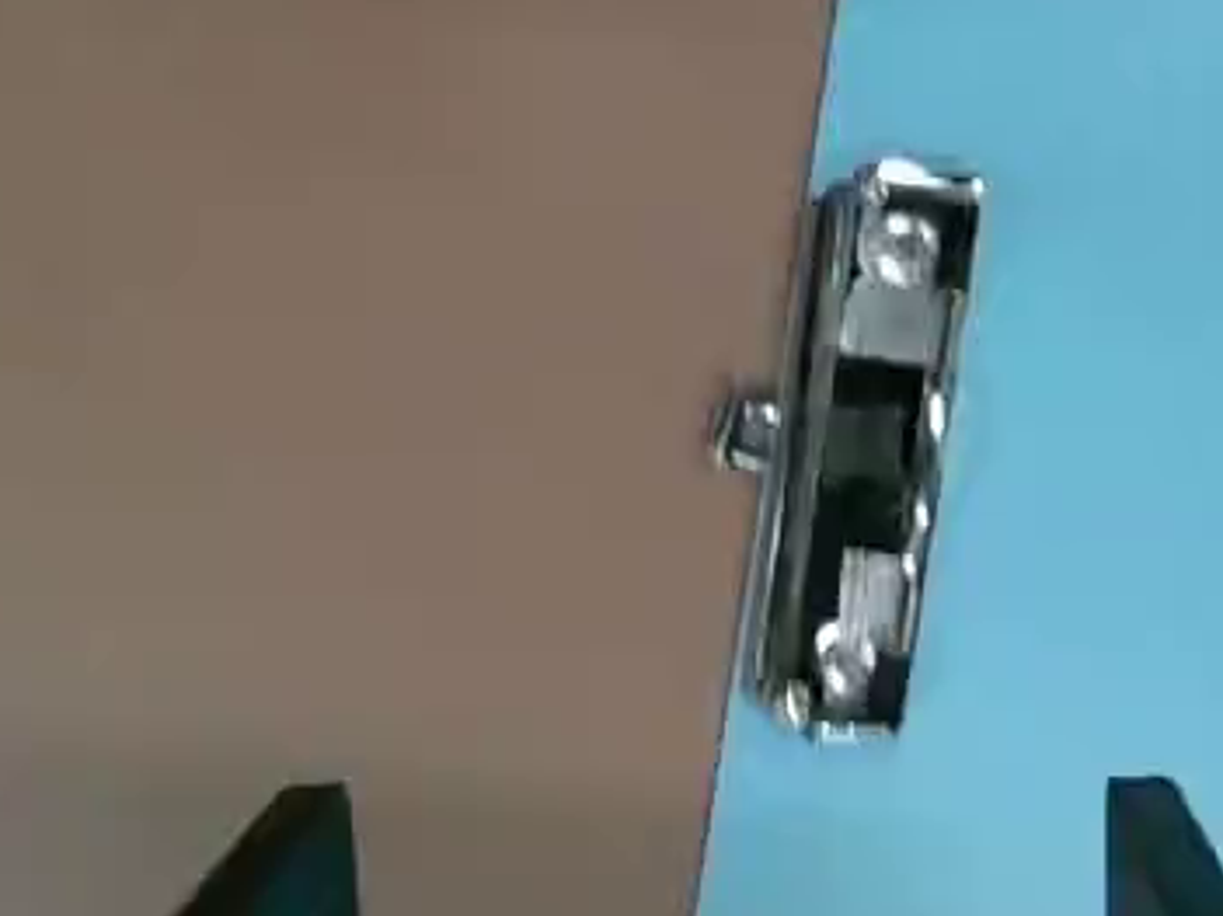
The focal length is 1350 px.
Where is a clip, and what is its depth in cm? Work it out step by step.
Pixel: (862, 447)
Edges: (786, 721), (875, 160)
Size in the image = √((875 − 786)² + (721 − 160)²) = 568 px
True size ≈ 9.5 cm
Distance from the camera = focal length × true size / size in the image = 1350 × 9.5 / 568 = 22.6 cm
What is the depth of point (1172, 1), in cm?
22.0
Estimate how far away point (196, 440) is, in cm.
23.3
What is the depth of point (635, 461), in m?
0.231
